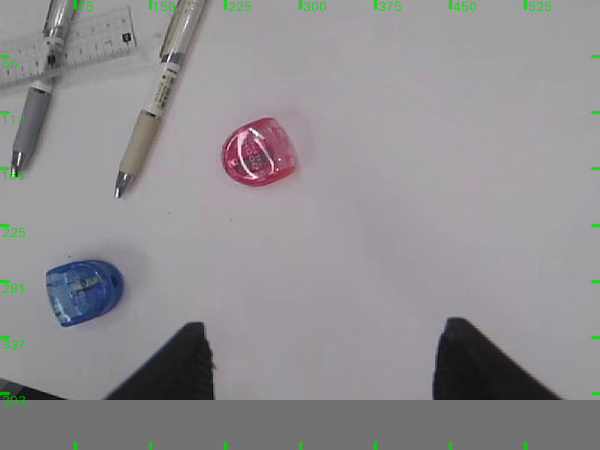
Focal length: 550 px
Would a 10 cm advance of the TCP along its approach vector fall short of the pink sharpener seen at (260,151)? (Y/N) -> Y
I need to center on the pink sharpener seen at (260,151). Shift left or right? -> left
